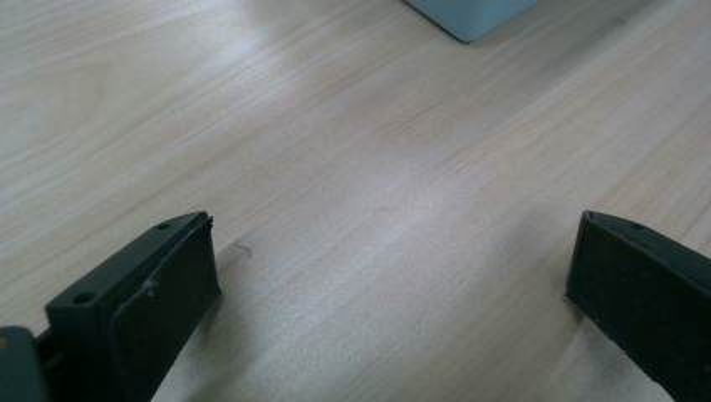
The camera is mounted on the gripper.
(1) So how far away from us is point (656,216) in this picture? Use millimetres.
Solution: Depth: 137 mm.
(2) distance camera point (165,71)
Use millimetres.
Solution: Roughly 169 mm.
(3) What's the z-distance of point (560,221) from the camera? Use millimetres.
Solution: That's 136 mm.
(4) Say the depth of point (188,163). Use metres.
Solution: Around 0.147 m.
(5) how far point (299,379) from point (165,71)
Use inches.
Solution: Roughly 5.8 in in a straight line.
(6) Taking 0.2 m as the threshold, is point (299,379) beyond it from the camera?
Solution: nope
